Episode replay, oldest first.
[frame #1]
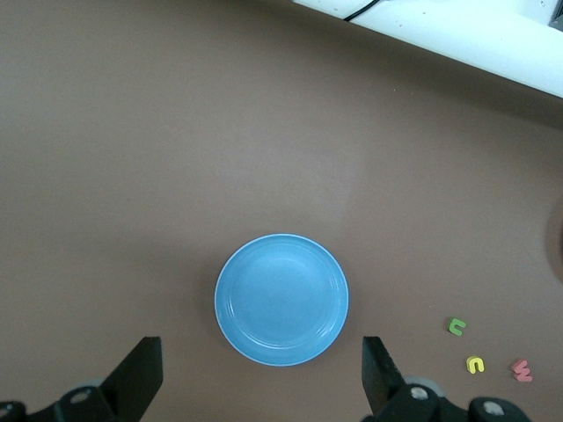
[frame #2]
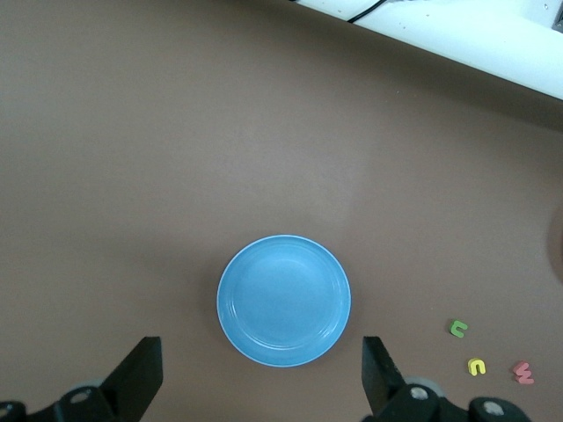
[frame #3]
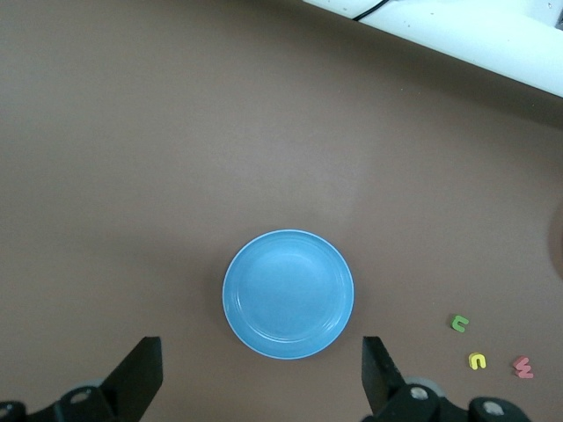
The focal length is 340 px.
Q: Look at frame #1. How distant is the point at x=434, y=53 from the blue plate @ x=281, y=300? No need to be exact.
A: 45 cm
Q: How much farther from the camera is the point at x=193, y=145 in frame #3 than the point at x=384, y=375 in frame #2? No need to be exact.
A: 41 cm
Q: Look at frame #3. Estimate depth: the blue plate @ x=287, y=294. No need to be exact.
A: 53 cm
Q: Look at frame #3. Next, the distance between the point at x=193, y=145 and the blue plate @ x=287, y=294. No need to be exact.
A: 27 cm
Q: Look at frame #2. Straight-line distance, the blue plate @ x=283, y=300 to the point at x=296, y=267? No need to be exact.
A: 5 cm
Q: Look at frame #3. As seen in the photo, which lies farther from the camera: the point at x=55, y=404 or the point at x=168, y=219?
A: The point at x=168, y=219
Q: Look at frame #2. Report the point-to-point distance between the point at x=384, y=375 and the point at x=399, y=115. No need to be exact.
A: 49 cm
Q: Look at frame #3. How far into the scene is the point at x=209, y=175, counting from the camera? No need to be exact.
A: 52 cm
